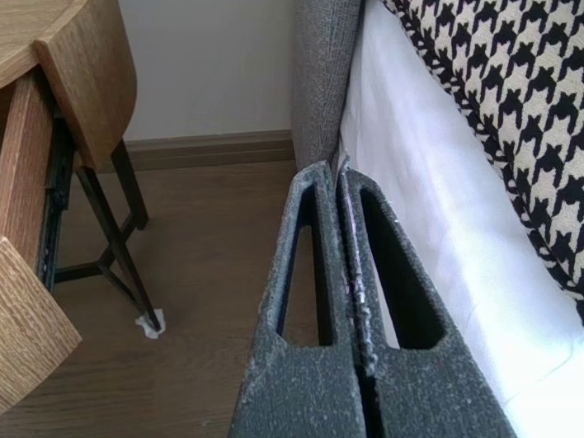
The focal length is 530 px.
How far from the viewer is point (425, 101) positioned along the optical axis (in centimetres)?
31.2

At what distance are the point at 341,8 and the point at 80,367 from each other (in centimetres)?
65.9

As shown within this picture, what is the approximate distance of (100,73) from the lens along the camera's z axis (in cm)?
42.4

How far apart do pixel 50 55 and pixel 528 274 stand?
0.34m

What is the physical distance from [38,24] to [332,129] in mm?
285

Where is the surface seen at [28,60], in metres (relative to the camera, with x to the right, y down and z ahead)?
(-0.192, -0.115, 0.376)

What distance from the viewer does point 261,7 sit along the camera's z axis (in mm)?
740

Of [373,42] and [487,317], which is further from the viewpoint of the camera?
[373,42]

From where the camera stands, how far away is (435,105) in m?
0.30

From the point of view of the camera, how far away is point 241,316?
2.779 ft

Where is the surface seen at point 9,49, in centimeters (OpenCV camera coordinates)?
(-20.1, -12.1, 36.8)

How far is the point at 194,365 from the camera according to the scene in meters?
0.80

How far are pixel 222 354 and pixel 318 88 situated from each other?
1.540 feet

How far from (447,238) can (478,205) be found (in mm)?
23

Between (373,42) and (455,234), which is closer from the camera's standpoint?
(455,234)

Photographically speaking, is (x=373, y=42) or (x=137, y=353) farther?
(x=137, y=353)

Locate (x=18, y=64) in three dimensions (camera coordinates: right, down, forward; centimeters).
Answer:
(-19.6, -11.1, 37.2)

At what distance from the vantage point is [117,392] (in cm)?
78.1

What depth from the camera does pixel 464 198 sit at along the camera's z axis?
0.28 meters

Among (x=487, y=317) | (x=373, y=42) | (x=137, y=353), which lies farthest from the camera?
(x=137, y=353)

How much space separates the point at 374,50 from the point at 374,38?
0.01 meters

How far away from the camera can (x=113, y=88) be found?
0.45 meters

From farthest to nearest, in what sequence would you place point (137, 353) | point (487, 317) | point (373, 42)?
point (137, 353), point (373, 42), point (487, 317)
